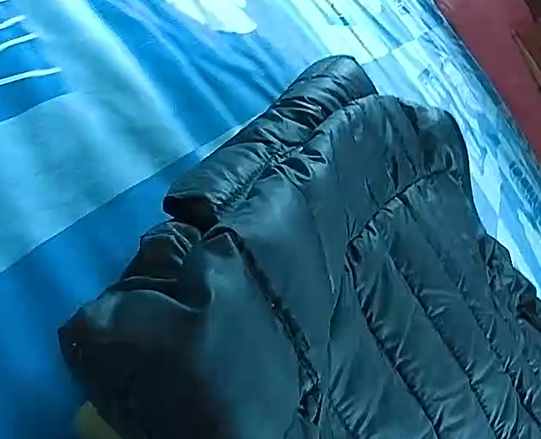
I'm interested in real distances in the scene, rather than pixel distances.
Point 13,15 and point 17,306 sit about 5 in from each other.
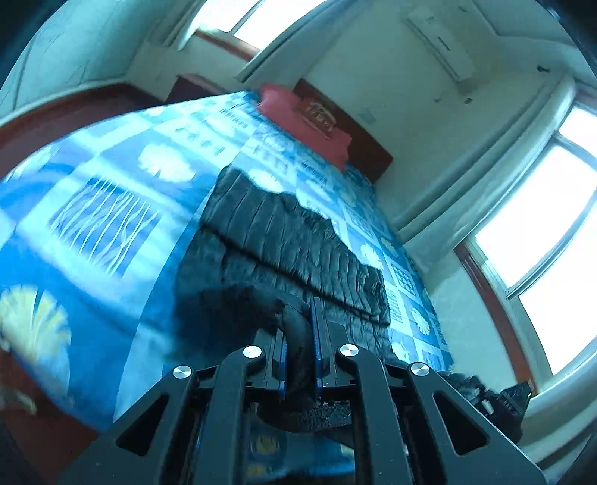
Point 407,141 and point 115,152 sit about 90 in from each other.
